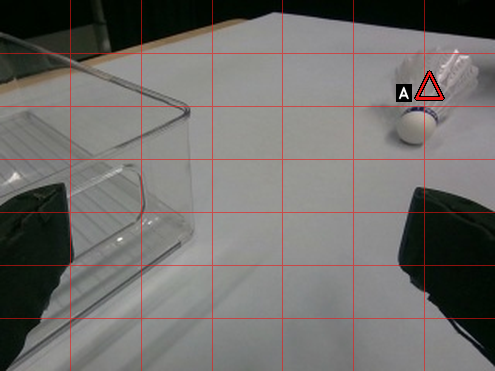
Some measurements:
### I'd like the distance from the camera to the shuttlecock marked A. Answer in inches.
10.6

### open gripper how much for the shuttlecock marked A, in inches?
3.1

